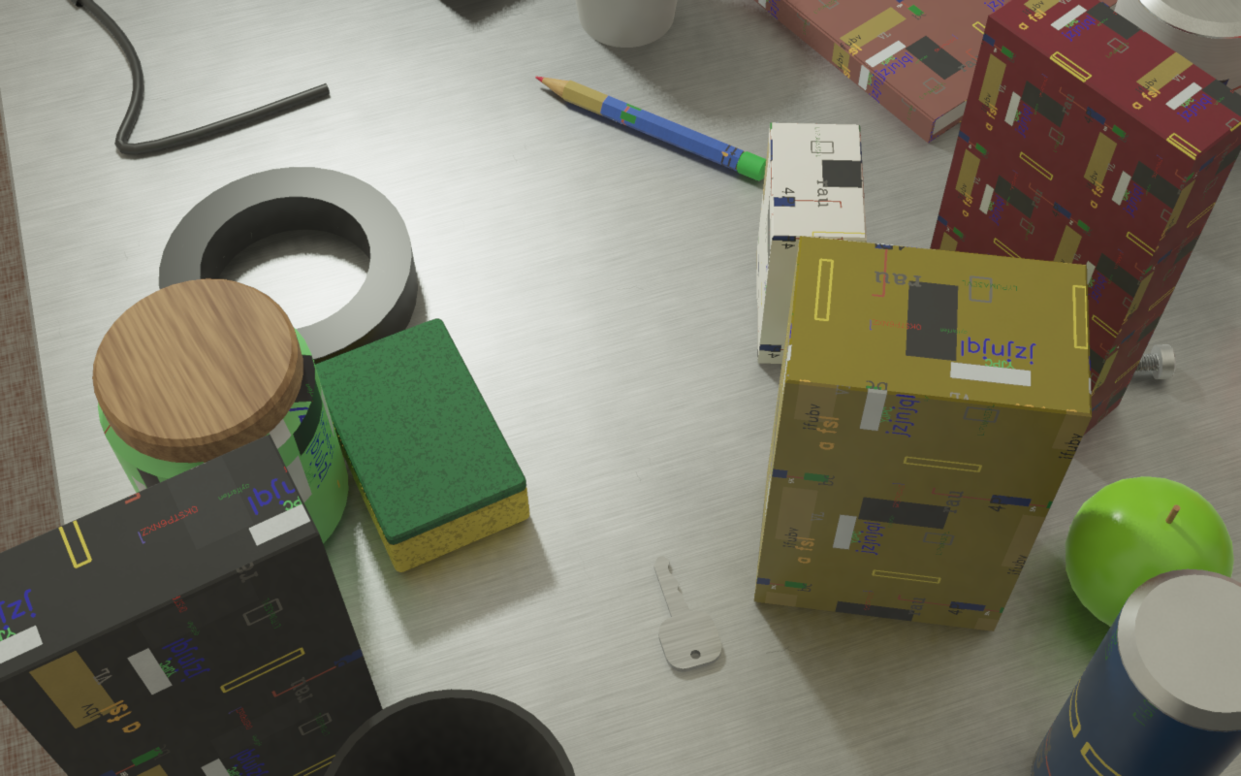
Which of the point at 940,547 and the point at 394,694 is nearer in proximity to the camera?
the point at 940,547

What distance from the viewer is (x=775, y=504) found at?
0.555 m

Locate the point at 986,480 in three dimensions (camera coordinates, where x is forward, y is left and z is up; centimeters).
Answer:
(52.2, -12.3, -3.1)

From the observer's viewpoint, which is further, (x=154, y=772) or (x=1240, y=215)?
(x=1240, y=215)

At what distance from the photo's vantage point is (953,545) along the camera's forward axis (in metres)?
0.562

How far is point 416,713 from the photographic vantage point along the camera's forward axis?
0.513m

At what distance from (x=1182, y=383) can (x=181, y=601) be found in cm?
44.6

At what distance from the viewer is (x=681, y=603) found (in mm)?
620

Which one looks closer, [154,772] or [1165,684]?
[1165,684]

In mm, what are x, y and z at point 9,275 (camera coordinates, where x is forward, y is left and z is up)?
(1746, 690, 126)

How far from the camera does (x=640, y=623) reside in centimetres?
61.8

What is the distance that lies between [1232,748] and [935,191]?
340mm

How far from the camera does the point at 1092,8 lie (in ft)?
1.791

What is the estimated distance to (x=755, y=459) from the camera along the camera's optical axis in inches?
25.98

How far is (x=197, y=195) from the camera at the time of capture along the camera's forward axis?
0.744 metres

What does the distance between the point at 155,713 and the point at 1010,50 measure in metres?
0.364

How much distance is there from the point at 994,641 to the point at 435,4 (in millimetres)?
439
